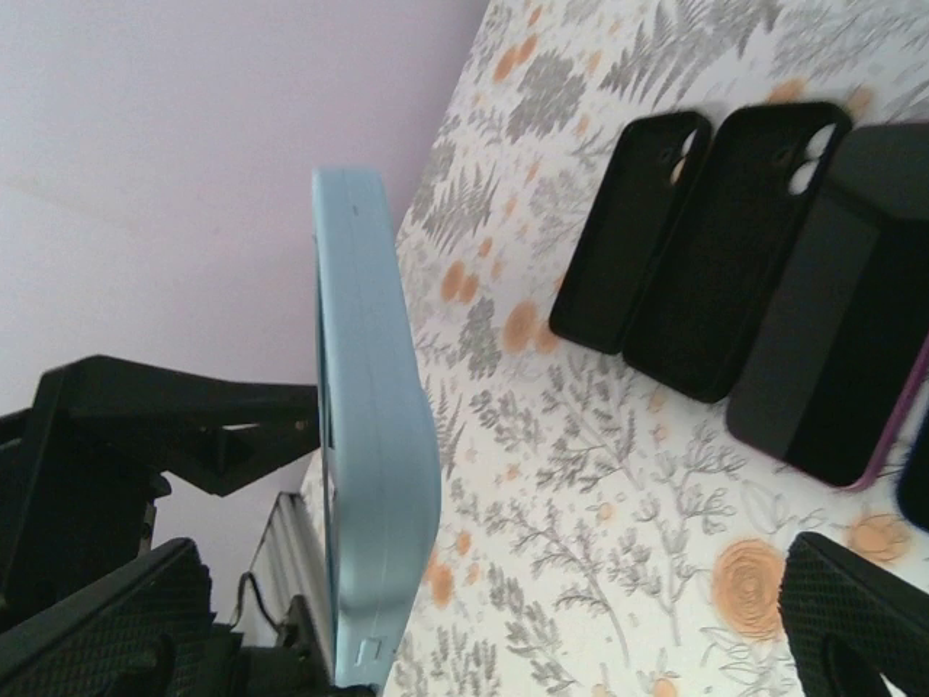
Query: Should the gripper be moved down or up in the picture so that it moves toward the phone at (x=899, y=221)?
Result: up
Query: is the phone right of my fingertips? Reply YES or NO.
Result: YES.
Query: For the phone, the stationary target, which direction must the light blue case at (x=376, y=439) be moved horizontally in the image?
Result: right
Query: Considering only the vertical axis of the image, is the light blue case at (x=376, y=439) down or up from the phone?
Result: down
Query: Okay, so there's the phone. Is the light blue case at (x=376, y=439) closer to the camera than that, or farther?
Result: closer
